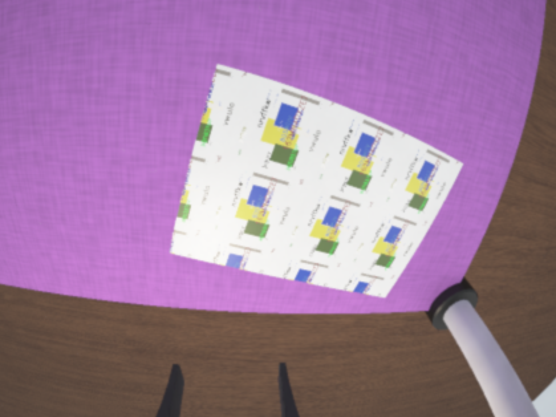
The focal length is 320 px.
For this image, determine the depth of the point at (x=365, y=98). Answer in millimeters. 295
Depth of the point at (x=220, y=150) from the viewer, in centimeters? 30.0
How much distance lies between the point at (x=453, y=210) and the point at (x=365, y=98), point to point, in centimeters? 19.2
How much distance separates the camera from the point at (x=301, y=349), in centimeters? 144.7
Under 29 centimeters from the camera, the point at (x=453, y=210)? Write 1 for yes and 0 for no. 0
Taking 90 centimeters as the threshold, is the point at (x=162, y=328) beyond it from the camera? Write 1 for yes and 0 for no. 1
